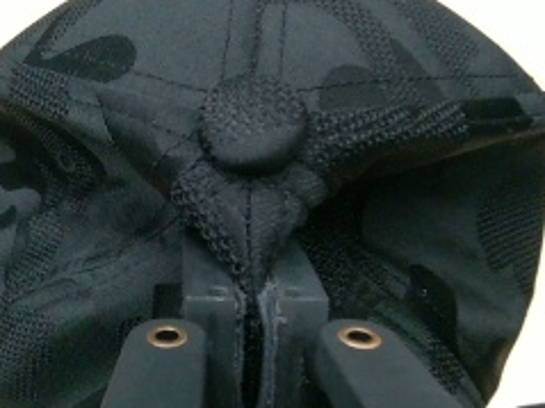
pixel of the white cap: no white cap in view
